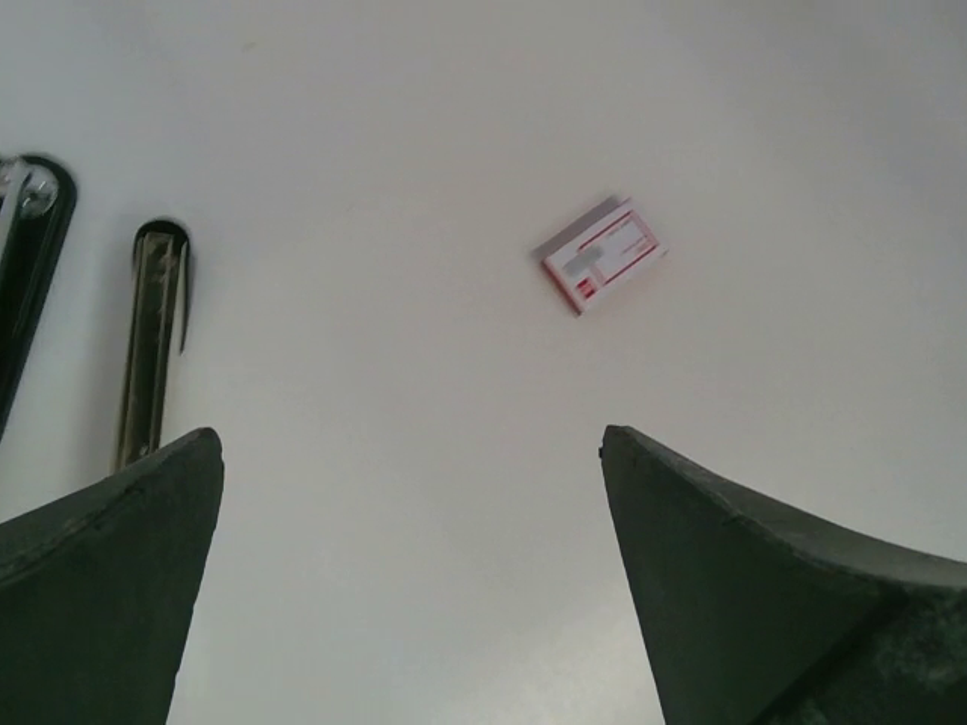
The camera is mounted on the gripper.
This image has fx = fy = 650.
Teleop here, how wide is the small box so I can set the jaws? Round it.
0.05 m
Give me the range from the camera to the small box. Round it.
0.39 m
